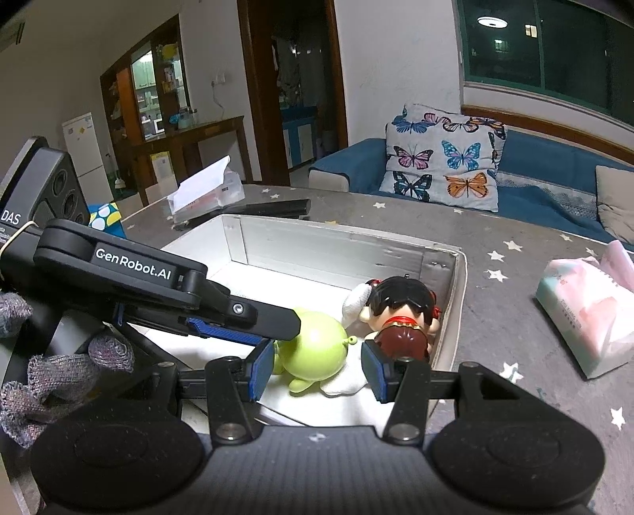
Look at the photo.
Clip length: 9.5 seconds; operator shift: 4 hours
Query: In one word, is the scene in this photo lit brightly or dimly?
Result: Brightly
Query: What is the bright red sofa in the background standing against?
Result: The sofa is blue, not red; it's against a wall with a window.
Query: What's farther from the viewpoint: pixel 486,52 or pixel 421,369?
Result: Pixel 486,52
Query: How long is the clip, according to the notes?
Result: 9.5 seconds
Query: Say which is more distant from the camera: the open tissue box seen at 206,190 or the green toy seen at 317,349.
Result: The open tissue box
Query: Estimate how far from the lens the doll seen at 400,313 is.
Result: 21 centimeters
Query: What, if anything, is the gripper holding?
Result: The gripper's jaws look open and do not appear to be holding anything.
